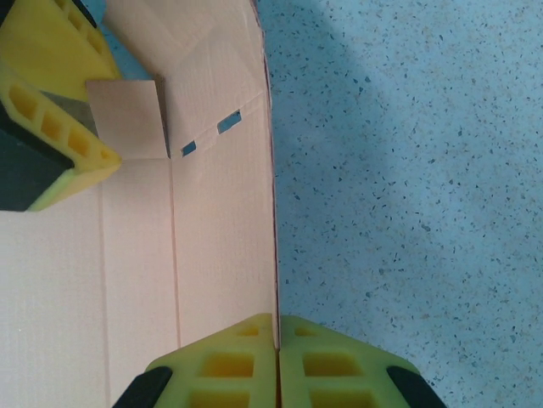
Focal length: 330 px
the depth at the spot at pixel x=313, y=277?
20.9 centimetres
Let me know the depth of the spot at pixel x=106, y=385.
18.4 centimetres
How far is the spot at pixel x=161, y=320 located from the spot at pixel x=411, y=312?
15.8 centimetres
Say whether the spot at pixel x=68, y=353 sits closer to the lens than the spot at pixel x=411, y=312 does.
yes
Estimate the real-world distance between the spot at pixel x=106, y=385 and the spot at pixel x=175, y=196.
11.2 centimetres
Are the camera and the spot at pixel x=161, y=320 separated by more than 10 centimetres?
yes
